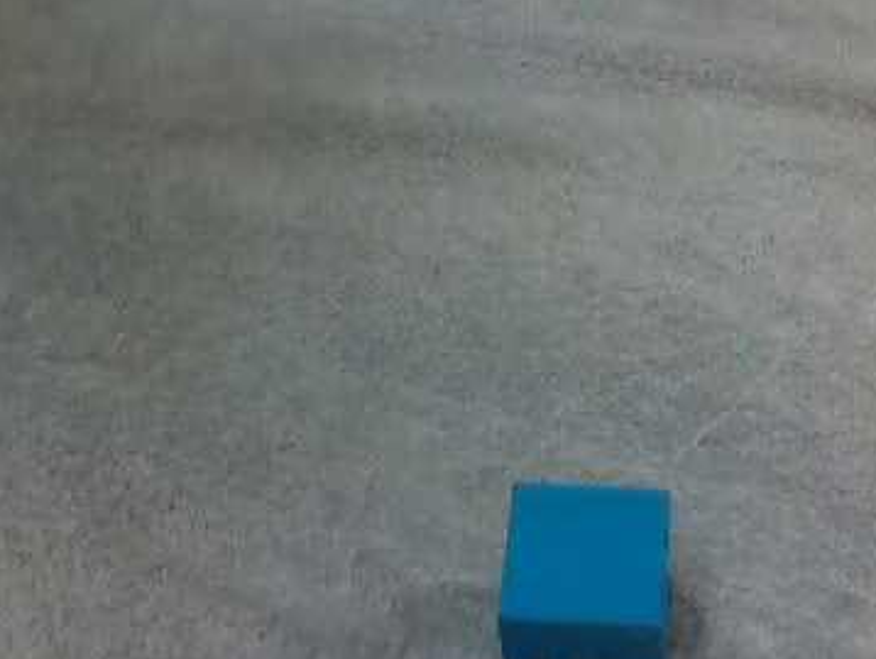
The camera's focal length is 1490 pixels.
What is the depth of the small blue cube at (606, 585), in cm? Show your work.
Real span ~ 4.0 cm
Edge pixels: (503, 582), (669, 588)
Span in pixels = sqrt((669 - 503)**2 + (588 - 582)**2) = 166 px
Depth = focal length * real span / span in pixels = 1490 * 4.0 / 166 = 35.9 cm
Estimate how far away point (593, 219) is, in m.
0.484
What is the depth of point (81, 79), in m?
0.556
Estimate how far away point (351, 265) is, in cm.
47.9
